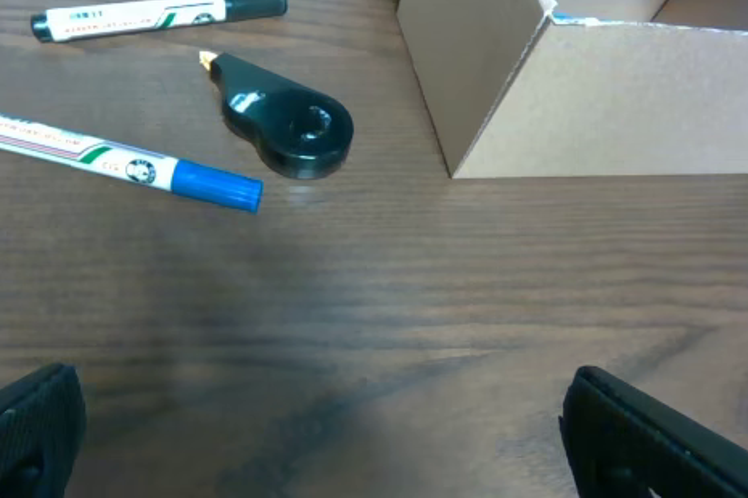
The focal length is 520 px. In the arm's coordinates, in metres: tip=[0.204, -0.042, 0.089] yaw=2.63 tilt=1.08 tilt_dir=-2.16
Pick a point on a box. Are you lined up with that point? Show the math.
Box: pixel (616, 40)
Going straight down, the gripper lands at: (268, 480)
Gap right in the picture ≈ 0.114 m
Gap up in the picture ≈ 0.138 m
Picture right, in the arm's axes = (cos(yaw), sin(yaw)) = (cos(2.63), sin(2.63)) = (-0.872, 0.490)
Picture up, in the arm's axes = (-sin(yaw), cos(yaw)) = (-0.490, -0.872)
Move = gap right · picture right + gap up · picture up = 0.114 · (-0.872, 0.490) + 0.138 · (-0.490, -0.872) = (-0.167, -0.064) m
Target = tip + move = (0.204, -0.042) + (-0.167, -0.064) = (0.037, -0.106) m
Length of the move = √((-0.167)² + (-0.064)²) = 0.179 m
Lined up (within 0.02 m)? 0.179 ≥ 0.02, so no
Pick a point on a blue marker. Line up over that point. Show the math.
Blue marker: pixel (5, 134)
Going straight down, the gripper lands at: (268, 480)
Gap right in the picture ≈ -0.124 m
Gap up in the picture ≈ 0.129 m
Picture right, in the arm's axes = (cos(yaw), sin(yaw)) = (cos(2.63), sin(2.63)) = (-0.872, 0.490)
Picture up, in the arm's axes = (-sin(yaw), cos(yaw)) = (-0.490, -0.872)
Move = gap right · picture right + gap up · picture up = -0.124 · (-0.872, 0.490) + 0.129 · (-0.490, -0.872) = (0.045, -0.173) m
Target = tip + move = (0.204, -0.042) + (0.045, -0.173) = (0.249, -0.215) m
Length of the move = √(0.045² + (-0.173)²) = 0.179 m
Lined up already (within 0.02 m)? 0.179 ≥ 0.02, so no
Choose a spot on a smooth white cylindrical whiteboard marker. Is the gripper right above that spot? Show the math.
Smooth white cylindrical whiteboard marker: pixel (63, 24)
Going straight down, the gripper lands at: (268, 480)
Gap right in the picture ≈ -0.121 m
Gap up in the picture ≈ 0.205 m
Picture right, in the arm's axes = (cos(yaw), sin(yaw)) = (cos(2.63), sin(2.63)) = (-0.872, 0.490)
Picture up, in the arm's axes = (-sin(yaw), cos(yaw)) = (-0.490, -0.872)
Move = gap right · picture right + gap up · picture up = -0.121 · (-0.872, 0.490) + 0.205 · (-0.490, -0.872) = (0.005, -0.238) m
Target = tip + move = (0.204, -0.042) + (0.005, -0.238) = (0.209, -0.280) m
Length of the move = √(0.005² + (-0.238)²) = 0.238 m
Lined up (within 0.02 m)? 0.238 ≥ 0.02, so no
